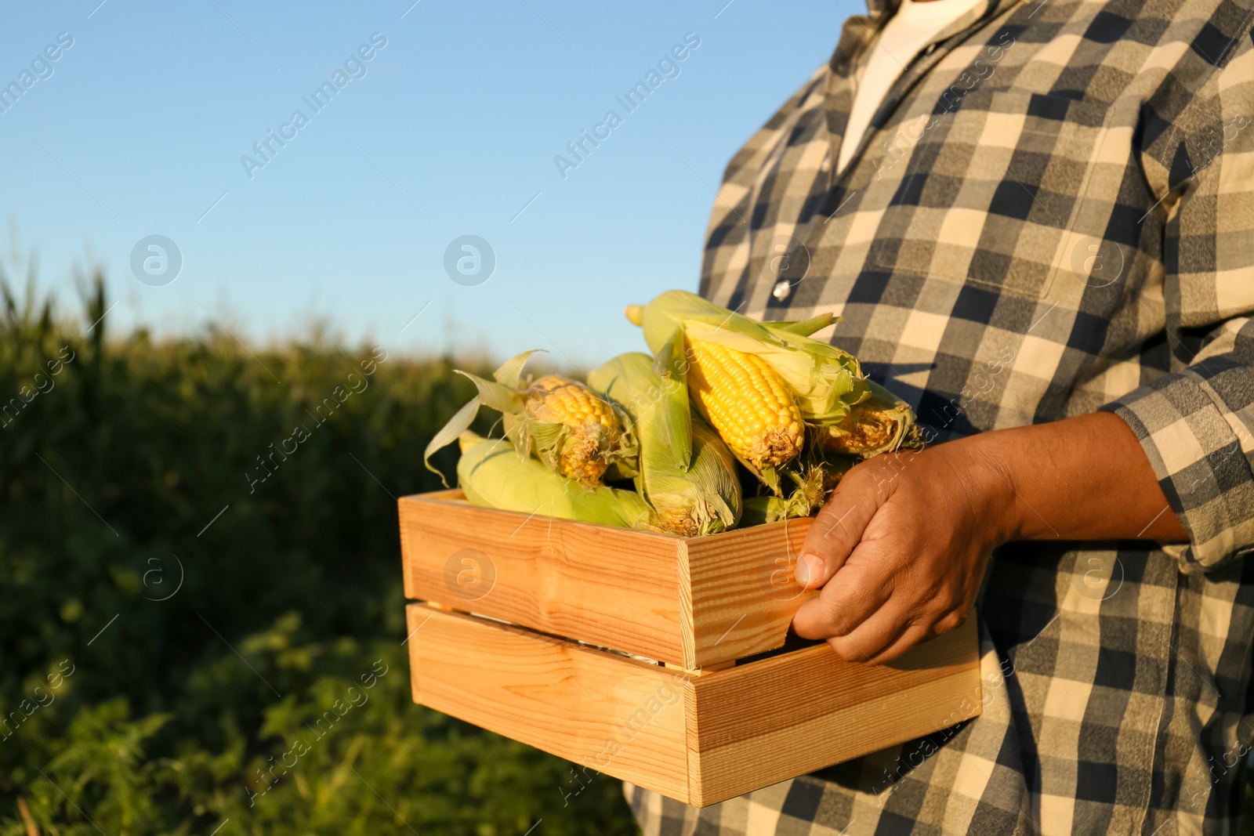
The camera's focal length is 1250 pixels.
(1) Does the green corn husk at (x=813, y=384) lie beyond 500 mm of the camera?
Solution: yes
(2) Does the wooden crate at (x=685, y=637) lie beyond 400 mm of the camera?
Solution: yes
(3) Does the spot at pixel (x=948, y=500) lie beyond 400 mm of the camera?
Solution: yes
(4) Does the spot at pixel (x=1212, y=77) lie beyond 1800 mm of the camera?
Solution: no
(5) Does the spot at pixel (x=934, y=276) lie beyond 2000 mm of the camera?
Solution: no
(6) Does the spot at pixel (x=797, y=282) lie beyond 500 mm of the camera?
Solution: yes
